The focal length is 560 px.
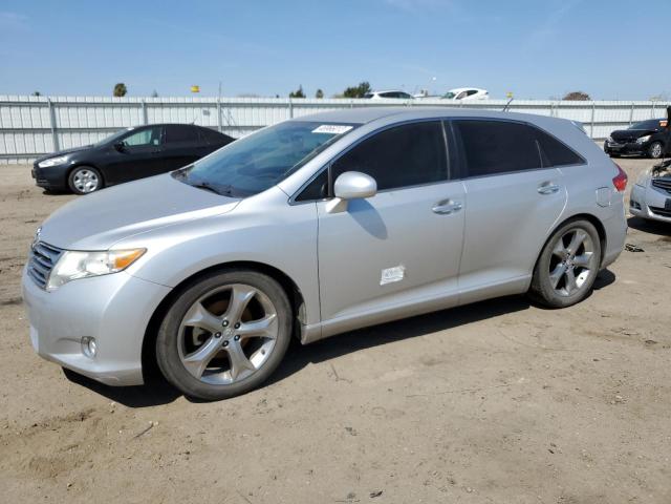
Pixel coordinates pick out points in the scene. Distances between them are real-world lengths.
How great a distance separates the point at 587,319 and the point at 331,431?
261cm

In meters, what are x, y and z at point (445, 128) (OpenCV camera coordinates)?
(0.78, -0.88, 3.97)

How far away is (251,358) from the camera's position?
3336mm

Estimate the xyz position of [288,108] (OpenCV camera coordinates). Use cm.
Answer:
(-174, -533, 2073)

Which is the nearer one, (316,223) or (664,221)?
(316,223)

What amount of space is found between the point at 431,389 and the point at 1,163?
17945 mm

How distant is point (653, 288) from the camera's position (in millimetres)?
5328

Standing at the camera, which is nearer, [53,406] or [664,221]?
[53,406]

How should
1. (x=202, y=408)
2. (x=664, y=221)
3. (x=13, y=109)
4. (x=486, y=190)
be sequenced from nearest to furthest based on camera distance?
(x=202, y=408) → (x=486, y=190) → (x=664, y=221) → (x=13, y=109)

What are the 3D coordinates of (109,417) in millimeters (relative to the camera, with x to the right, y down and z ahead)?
(-1254, 916, 3092)

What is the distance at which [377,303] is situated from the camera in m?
3.66

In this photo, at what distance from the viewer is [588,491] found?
2.50 m

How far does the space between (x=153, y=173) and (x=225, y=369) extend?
864 centimetres

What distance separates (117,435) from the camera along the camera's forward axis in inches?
115

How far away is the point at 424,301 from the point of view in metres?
3.85

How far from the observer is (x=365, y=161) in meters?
3.61

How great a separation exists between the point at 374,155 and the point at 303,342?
129 cm

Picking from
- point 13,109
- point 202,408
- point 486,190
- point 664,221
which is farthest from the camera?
point 13,109

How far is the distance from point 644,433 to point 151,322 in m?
2.68

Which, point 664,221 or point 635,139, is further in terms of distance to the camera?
point 635,139

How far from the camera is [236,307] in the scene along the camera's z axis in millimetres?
3162

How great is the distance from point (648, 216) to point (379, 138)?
5512 millimetres

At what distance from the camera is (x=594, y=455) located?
2756 millimetres
